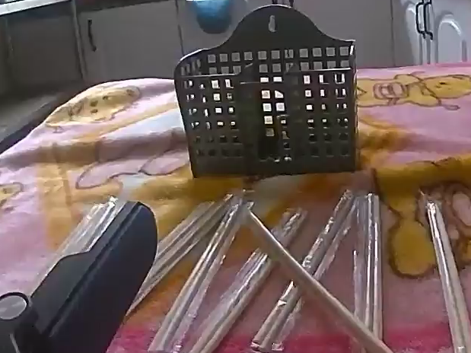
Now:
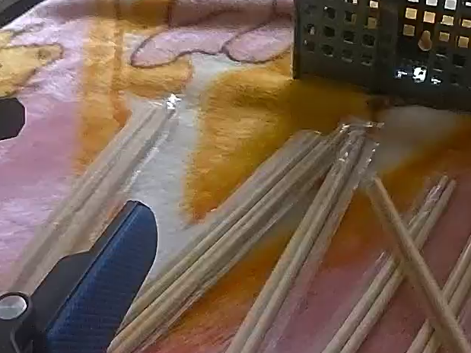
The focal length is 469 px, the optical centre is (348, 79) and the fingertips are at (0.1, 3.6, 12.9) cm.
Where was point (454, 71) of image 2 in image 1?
[298, 146]
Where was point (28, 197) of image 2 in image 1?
[20, 268]
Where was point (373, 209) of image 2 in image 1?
[252, 231]
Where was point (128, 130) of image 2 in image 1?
[84, 222]
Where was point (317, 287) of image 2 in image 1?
[221, 276]
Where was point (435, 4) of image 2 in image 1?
[283, 109]
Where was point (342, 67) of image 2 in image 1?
[223, 163]
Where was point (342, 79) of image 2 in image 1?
[225, 172]
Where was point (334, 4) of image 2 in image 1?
[210, 120]
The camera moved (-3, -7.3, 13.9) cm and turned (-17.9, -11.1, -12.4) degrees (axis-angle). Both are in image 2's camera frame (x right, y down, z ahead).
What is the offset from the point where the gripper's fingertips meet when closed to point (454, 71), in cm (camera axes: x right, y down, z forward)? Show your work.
Match in image 1: (298, 146)
Lens distortion: small
Without the rotation = (298, 146) rotated by (17.9, 11.1, 12.4) degrees = (392, -4)
Disparity in y = -4 − 71 = -75 px
Pixels from centre = -4 − 79 = -83 px
Depth = (focal length × move down − pixels from centre × move ahead) / disparity = (469 × (-7.3) − (-83) × 13.9) / (-75) = (-3423.7 − (-1153.7)) / (-75) = -2270 / (-75) = 30.3 cm
Right of the camera ≈ 7.0 cm
Down from the camera ≈ -0.6 cm
Offset = (right, down, depth) − fingertips = (7.0, -0.6, 30.3) − (0.1, 3.6, 12.9) = (6.9, -4.2, 17.4) cm
Between the fingers? no
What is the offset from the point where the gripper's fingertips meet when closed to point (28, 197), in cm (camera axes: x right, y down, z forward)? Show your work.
Match in image 1: (20, 268)
Lens distortion: too large to triangulate
Depth by eye ≈ 22.2 cm
Right of the camera ≈ -18.8 cm
Down from the camera ≈ 6.9 cm
Offset = (right, down, depth) − fingertips = (-18.8, 6.9, 22.2) − (0.1, 3.6, 12.9) = (-18.9, 3.3, 9.3) cm
Between the fingers? no
